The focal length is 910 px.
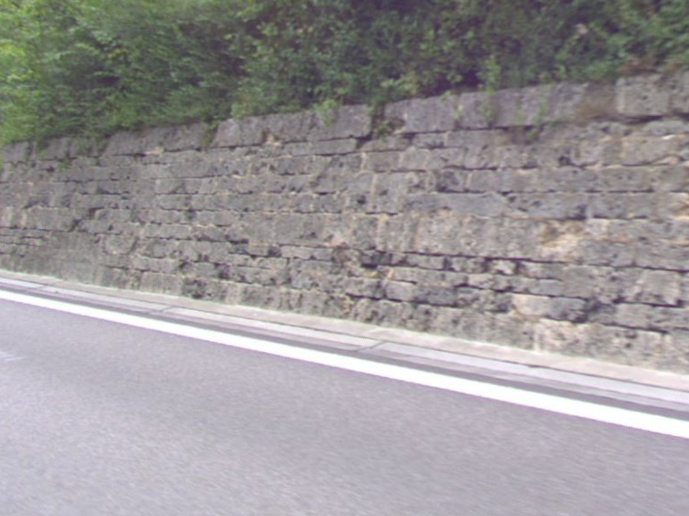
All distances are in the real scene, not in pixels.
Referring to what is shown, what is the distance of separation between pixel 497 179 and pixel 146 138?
24.1ft

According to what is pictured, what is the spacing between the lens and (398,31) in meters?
9.39

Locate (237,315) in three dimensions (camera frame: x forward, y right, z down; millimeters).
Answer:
(10870, -1170, 616)

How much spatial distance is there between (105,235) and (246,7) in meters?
4.41

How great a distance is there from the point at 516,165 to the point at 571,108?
0.73m

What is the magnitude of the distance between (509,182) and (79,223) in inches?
355

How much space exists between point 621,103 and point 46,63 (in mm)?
13222

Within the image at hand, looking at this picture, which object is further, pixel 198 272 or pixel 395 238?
pixel 198 272

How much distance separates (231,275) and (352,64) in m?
2.88

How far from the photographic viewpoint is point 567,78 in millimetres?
7599

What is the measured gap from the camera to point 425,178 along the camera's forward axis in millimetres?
8873

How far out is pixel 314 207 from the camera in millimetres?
10225

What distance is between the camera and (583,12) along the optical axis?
7.68 meters

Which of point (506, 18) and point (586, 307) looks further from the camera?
point (506, 18)

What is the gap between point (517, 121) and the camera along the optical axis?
8.00m

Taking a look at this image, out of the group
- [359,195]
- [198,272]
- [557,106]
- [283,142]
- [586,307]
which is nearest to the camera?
[586,307]

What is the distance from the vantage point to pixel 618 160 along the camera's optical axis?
703cm

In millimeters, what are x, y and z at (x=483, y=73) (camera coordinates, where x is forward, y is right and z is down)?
(8880, 1372, -1792)

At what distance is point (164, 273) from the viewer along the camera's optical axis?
41.3 ft

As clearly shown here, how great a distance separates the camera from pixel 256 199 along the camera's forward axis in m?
11.2

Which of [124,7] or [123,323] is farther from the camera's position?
[124,7]

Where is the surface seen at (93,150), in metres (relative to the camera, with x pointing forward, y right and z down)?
(15.27, -3.85, -1.70)

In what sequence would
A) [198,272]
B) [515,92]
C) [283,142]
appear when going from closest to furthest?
[515,92] → [283,142] → [198,272]
